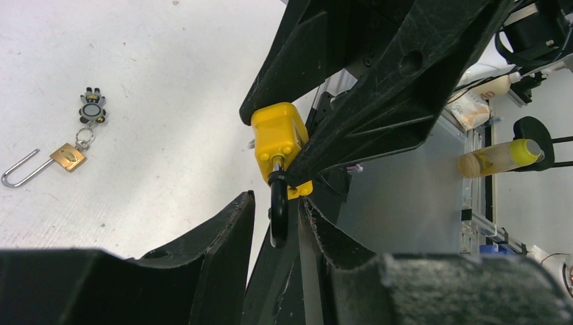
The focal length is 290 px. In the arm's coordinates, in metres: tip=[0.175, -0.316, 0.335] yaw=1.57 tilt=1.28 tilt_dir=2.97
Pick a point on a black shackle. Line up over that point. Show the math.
Black shackle: pixel (277, 220)
Where the gripper would land: (274, 199)
Gap right in the picture ≈ -0.005 m
Gap up in the picture ≈ -0.013 m
Picture right, in the arm's axes = (cos(yaw), sin(yaw)) = (cos(1.57), sin(1.57)) = (0.001, 1.000)
Picture up, in the arm's axes = (-sin(yaw), cos(yaw)) = (-1.000, 0.001)
Move = gap right * picture right + gap up * picture up = -0.005 * (0.001, 1.000) + (-0.013) * (-1.000, 0.001) = (0.013, -0.005) m
New position = tip + move = (0.175, -0.316) + (0.013, -0.005) = (0.188, -0.321) m
Length of the move = sqrt(0.013^2 + (-0.005)^2) = 0.014 m
Lined up to begin with (within 0.02 m)? 0.014 < 0.02, so yes
